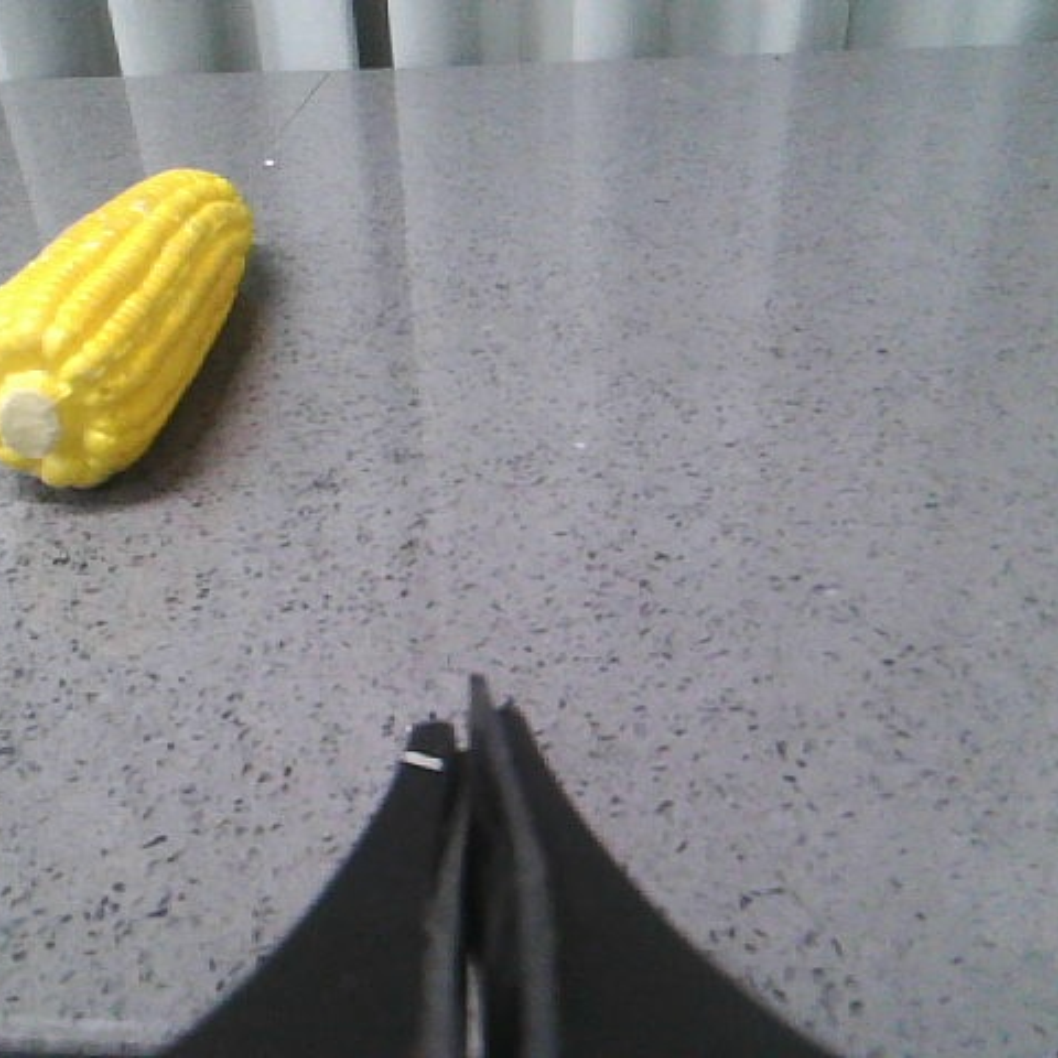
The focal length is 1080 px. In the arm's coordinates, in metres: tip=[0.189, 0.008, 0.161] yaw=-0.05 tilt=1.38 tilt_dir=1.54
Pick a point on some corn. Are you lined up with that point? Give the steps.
Corn: at (76, 358)
Going straight down, the gripper lands: below the picture
Offset right in the picture ≈ -0.090 m
Offset up in the picture ≈ 0.144 m
Picture right, in the arm's axes = (cos(yaw), sin(yaw)) = (cos(-0.05), sin(-0.05)) = (0.999, -0.050)
Picture up, in the arm's axes = (-sin(yaw), cos(yaw)) = (0.050, 0.999)
Move = offset right × picture right + offset up × picture up = -0.090 × (0.999, -0.050) + 0.144 × (0.050, 0.999) = (-0.083, 0.148) m
New position = tip + move = (0.189, 0.008) + (-0.083, 0.148) = (0.106, 0.156) m
Distance to move = √((-0.083)² + 0.148²) = 0.170 m
Lined up (within 0.02 m)? 0.170 ≥ 0.02, so no
